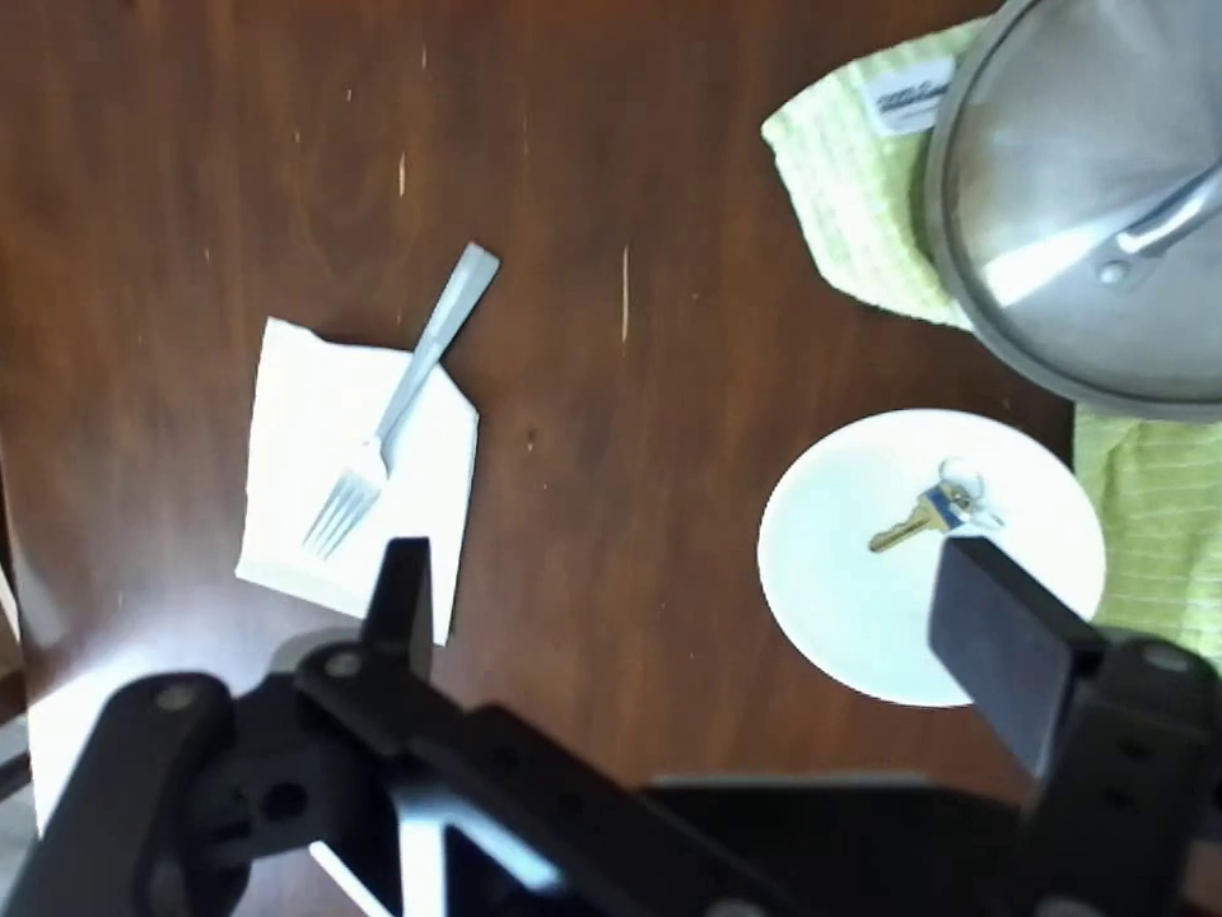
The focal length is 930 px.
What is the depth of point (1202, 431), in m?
0.377
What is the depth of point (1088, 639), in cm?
12.6
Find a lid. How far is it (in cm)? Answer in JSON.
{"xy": [1123, 186], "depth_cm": 35.5}
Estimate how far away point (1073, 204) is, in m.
0.364
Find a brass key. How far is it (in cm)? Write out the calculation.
Pixel: (942, 501)
Opposite edges: (869, 549), (967, 493)
Apparent size = √((967 − 869)² + (549 − 493)²) = 113 px
Physical size ≈ 4.8 cm
Distance from the camera = focal length × physical size / apparent size = 930 × 4.8 / 113 = 39.5 cm
